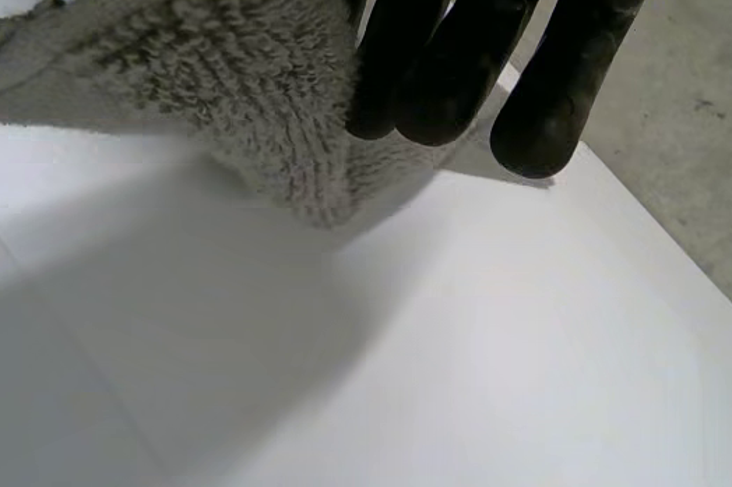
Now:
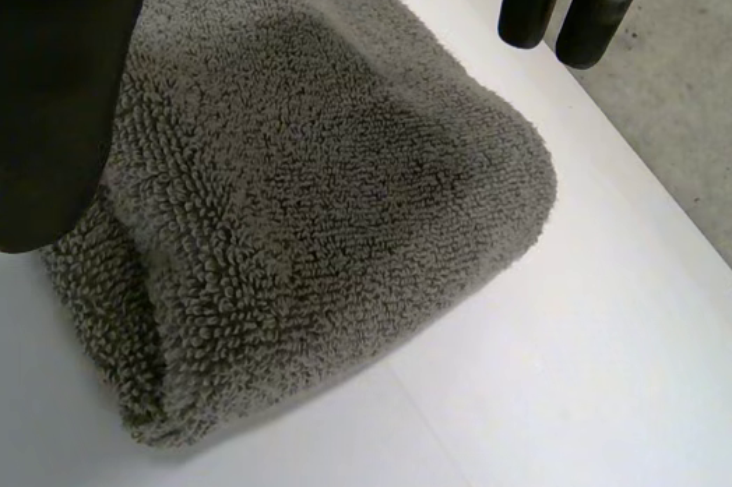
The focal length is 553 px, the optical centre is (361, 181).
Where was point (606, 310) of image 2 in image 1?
[486, 275]
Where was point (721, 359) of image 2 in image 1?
[637, 318]
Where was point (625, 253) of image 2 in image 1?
[522, 210]
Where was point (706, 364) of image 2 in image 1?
[617, 327]
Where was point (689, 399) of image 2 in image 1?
[591, 369]
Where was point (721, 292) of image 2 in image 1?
[644, 246]
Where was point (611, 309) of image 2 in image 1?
[492, 273]
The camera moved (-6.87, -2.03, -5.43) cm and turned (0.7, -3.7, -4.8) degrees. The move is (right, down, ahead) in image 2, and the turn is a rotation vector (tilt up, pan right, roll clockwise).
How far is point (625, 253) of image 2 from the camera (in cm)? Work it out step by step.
In image 1: (522, 210)
Lens distortion: small
Corrected for the turn = (522, 210) rotated by (-0.7, 3.7, 4.8) degrees = (558, 233)
Parallax in x = 558 - 625 = -67 px
Pixels from centre = 558 - 361 = 197 px
Depth = (focal length × move right - pixels from centre × move ahead) / parallax = (553 × (-6.87) - 197 × (-5.43)) / (-67) = (-3799.11 - (-1069.71)) / (-67) = -2729.4 / (-67) = 40.7 cm
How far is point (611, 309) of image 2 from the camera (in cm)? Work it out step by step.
In image 1: (492, 273)
Lens distortion: small
Corrected for the turn = (492, 273) rotated by (-0.7, 3.7, 4.8) degrees = (522, 294)
Parallax in x = 522 - 611 = -89 px
Pixels from centre = 522 - 361 = 161 px
Depth = (focal length × move right - pixels from centre × move ahead) / parallax = (553 × (-6.87) - 161 × (-5.43)) / (-89) = (-3799.11 - (-874.23)) / (-89) = -2924.88 / (-89) = 32.9 cm
